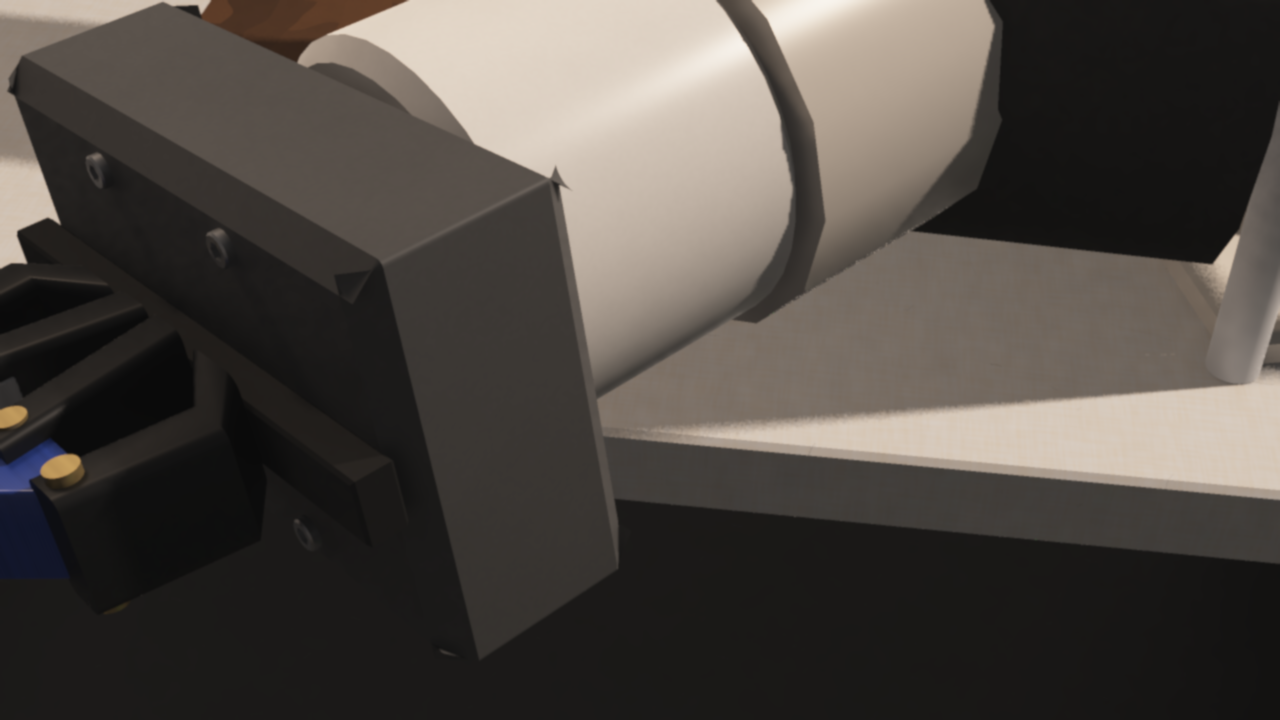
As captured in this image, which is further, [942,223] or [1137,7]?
[942,223]

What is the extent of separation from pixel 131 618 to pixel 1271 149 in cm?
122.8

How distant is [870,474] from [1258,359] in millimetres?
129

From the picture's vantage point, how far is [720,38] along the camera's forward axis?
0.243 m

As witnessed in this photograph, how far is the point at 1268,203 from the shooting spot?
50.1cm

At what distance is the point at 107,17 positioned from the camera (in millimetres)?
721

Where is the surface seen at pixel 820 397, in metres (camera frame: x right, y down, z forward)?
(0.056, 0.012, 0.535)

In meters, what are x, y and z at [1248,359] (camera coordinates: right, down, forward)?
(0.188, 0.000, 0.535)

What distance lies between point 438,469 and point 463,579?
0.017 metres

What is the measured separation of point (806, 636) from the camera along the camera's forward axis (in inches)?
59.18

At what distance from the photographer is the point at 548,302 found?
204 millimetres

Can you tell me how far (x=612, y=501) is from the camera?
22.9 cm

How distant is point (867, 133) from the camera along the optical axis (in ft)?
0.831

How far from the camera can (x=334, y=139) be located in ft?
0.700

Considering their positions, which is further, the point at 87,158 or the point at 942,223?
the point at 942,223

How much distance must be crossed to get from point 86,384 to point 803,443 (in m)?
0.329

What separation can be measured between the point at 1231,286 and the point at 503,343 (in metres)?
0.379

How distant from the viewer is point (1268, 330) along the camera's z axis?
53.0 cm

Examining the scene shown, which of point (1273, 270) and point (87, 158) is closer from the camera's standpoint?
point (87, 158)

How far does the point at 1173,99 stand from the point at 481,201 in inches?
4.90

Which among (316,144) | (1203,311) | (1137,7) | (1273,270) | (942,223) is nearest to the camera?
(316,144)

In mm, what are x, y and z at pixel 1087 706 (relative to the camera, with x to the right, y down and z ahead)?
(374, 290, 1446)

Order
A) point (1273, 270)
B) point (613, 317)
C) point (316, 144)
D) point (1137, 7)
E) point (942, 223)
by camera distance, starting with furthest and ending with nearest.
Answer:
point (1273, 270) > point (942, 223) > point (1137, 7) > point (613, 317) > point (316, 144)
